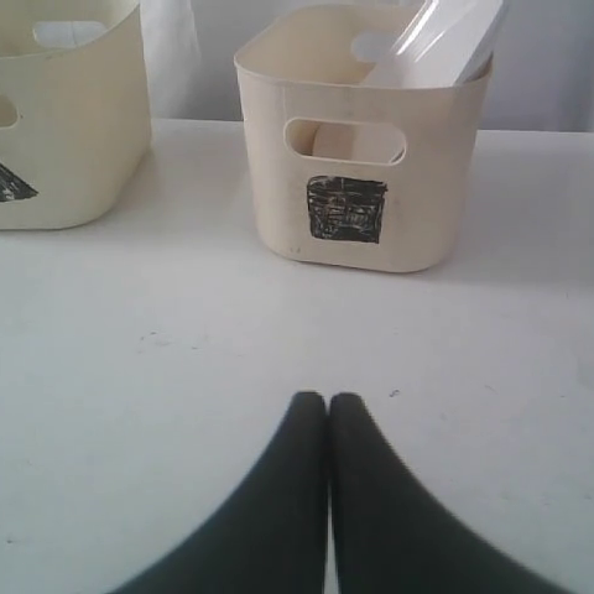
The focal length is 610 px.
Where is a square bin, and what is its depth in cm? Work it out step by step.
Location: (359, 186)
Opposite edges: (245, 121), (472, 148)
Span in pixels = sqrt((472 - 245)^2 + (148 - 121)^2) = 229 px
Physical span ≈ 15.5 cm
Depth = focal length * physical span / span in pixels = 610 * 15.5 / 229 = 41.3 cm
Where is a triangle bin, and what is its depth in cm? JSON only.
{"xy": [25, 124], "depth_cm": 48.1}
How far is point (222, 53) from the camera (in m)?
0.762
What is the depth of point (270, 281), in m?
0.473
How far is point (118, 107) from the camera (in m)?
0.551
